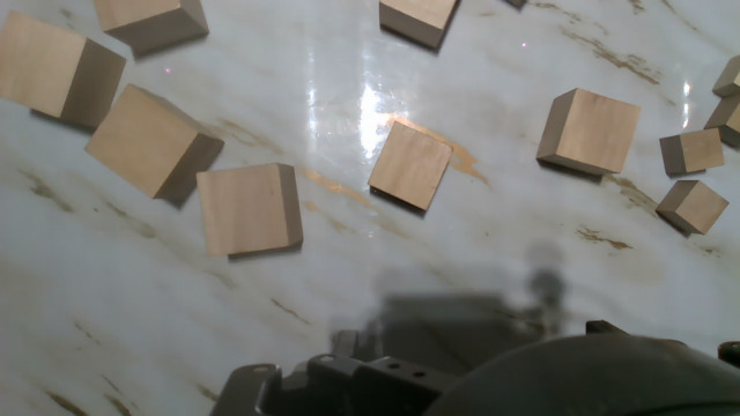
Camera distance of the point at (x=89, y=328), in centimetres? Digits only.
43.1
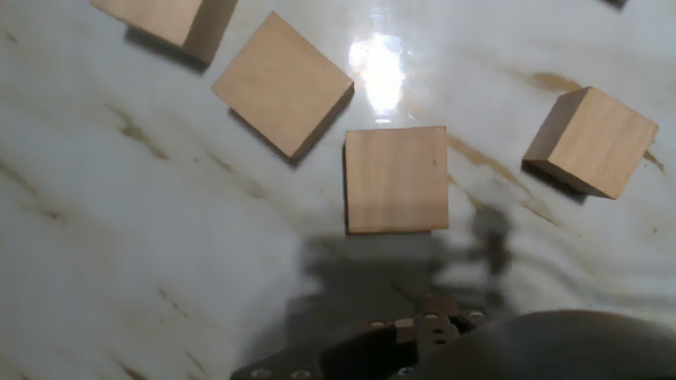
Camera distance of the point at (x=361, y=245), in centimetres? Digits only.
35.5
